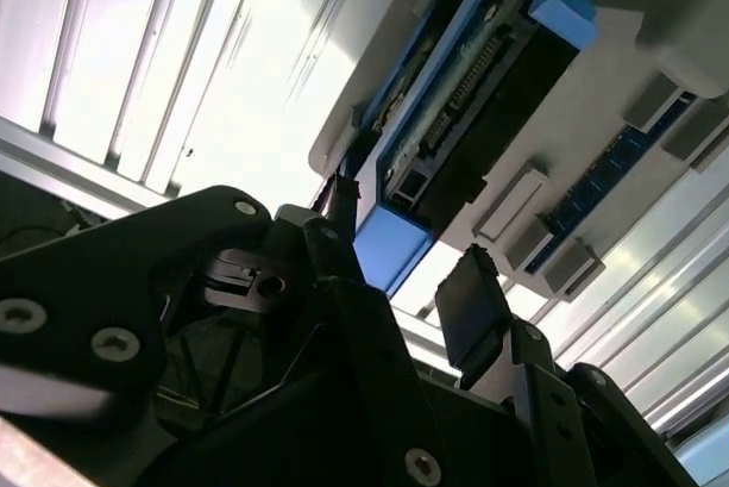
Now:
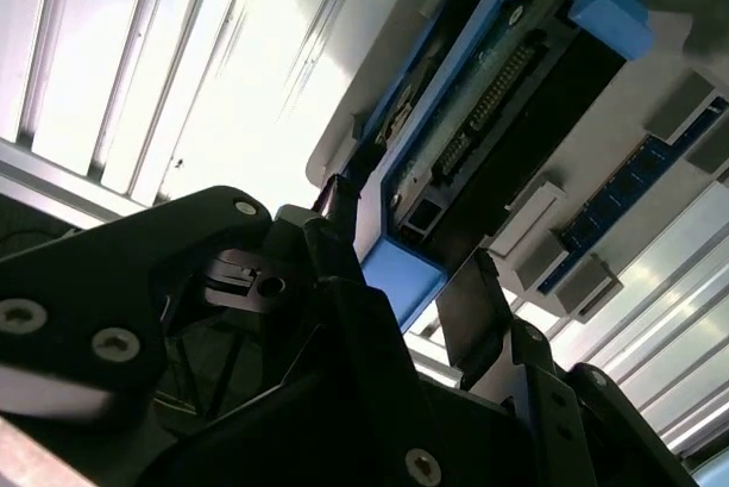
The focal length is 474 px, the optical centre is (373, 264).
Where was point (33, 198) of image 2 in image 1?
[54, 185]
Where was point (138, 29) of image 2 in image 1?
[153, 27]
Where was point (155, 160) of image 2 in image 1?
[167, 149]
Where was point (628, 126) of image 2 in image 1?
[607, 117]
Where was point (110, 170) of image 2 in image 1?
[125, 159]
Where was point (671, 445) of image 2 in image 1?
[657, 426]
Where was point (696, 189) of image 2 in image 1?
[672, 176]
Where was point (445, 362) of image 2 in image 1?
[440, 343]
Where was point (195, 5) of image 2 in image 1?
[206, 5]
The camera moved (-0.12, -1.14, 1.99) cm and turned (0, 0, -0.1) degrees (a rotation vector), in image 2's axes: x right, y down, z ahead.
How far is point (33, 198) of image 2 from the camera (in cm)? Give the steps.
In image 1: (54, 185)
Lens distortion: small
Corrected for the turn = (54, 185) rotated by (0, 0, 0.1) degrees = (54, 184)
Shift in x = 54 - 33 = 21 px
Pixels from centre = 54 - 373 = -319 px
Depth = (focal length * move right - pixels from centre * move ahead) / shift = (474 * (-0.12) - (-319) * 1.99) / 21 = (-56.88 - (-634.81)) / 21 = 577.93 / 21 = 27.5 cm
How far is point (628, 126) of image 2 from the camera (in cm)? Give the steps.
In image 1: (607, 117)
Lens distortion: small
Corrected for the turn = (607, 117) rotated by (0, 0, 0.1) degrees = (607, 117)
Shift in x = 607 - 628 = -21 px
Pixels from centre = 607 - 373 = 234 px
Depth = (focal length * move right - pixels from centre * move ahead) / shift = (474 * (-0.12) - 234 * 1.99) / (-21) = (-56.88 - 465.66) / (-21) = -522.54 / (-21) = 24.9 cm
